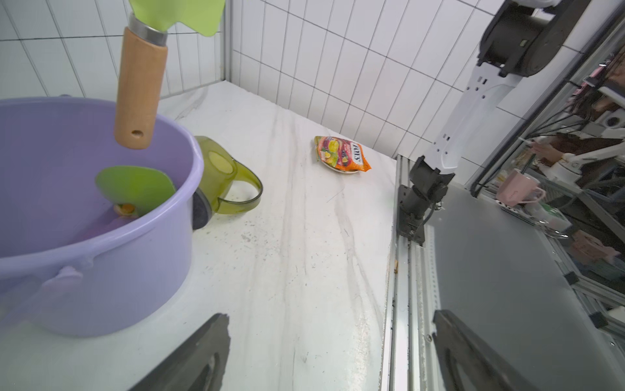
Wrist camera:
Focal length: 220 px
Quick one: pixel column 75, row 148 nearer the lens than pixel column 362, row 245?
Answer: Yes
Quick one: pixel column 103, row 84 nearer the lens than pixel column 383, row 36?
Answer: Yes
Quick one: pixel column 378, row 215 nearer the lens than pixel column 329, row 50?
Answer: Yes
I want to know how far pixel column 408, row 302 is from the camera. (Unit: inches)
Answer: ~15.9 in
